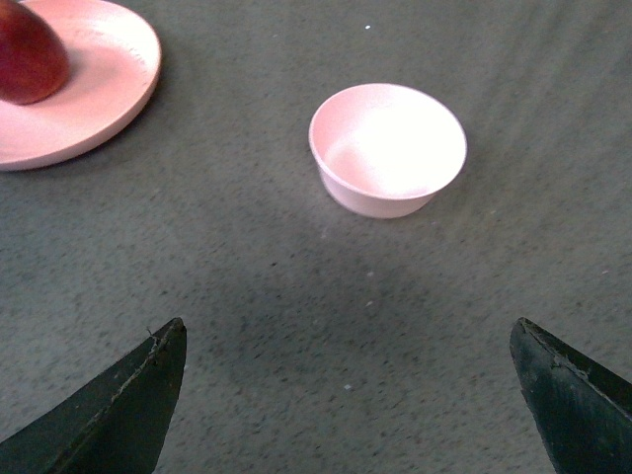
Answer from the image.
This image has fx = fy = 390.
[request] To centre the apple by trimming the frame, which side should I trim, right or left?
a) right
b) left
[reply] a
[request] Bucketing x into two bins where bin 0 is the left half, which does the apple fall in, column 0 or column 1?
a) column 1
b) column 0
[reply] b
